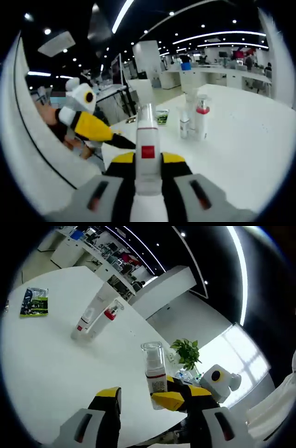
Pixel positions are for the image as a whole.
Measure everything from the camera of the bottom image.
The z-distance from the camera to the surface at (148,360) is 12 cm.
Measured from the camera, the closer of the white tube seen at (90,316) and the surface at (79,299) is the white tube seen at (90,316).
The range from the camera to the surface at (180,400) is 12 cm.
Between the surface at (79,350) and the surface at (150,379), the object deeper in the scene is the surface at (79,350).
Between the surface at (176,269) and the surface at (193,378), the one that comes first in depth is the surface at (193,378).
